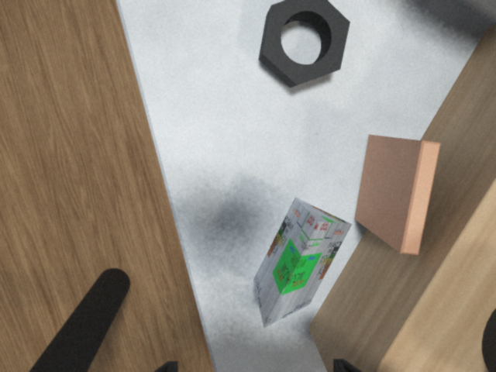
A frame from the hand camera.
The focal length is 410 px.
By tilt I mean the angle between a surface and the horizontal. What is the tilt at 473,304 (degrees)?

0 degrees.

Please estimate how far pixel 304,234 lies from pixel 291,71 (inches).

3.1 inches.

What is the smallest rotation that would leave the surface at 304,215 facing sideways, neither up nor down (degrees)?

0 degrees.

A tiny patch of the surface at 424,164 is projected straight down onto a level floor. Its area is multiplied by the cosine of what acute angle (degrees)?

2 degrees.

